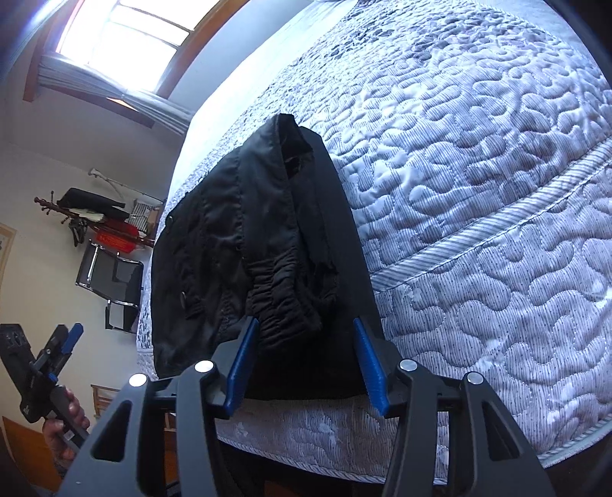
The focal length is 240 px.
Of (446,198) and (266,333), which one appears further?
(446,198)

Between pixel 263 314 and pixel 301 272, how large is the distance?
3.0 centimetres

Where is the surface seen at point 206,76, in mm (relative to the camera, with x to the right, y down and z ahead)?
(-894, -1654, 1485)

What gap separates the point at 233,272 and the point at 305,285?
0.169ft

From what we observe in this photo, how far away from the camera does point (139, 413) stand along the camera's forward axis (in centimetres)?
4.6

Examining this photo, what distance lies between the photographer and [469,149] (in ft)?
0.423

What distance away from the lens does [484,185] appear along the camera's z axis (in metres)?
0.121

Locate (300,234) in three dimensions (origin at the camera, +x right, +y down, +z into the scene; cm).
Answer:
(-0.3, -1.4, 13.0)

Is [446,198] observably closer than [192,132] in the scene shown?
Yes

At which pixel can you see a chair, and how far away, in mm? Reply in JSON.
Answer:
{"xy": [111, 283], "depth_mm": 1535}

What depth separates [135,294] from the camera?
1.585 meters

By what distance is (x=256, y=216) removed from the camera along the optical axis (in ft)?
0.446

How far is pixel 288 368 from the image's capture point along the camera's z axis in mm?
137

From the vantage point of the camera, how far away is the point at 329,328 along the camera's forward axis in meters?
0.128

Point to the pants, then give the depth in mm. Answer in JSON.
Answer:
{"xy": [229, 249], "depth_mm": 146}

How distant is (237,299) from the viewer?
0.146 m

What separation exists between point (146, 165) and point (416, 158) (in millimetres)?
2899

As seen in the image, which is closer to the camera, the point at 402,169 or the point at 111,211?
the point at 402,169

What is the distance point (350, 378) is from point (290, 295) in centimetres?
6.3
